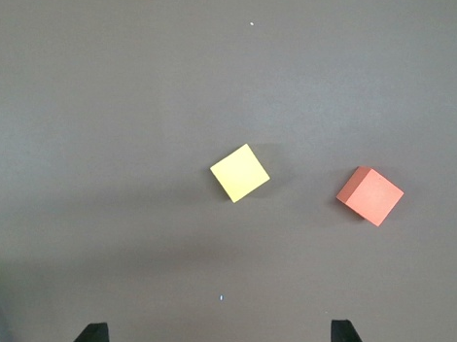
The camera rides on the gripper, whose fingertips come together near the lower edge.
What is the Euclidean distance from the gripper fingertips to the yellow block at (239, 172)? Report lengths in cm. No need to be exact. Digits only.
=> 37
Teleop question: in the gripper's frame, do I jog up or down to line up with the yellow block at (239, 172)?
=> up
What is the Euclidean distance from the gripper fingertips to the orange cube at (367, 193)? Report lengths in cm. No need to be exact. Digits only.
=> 42
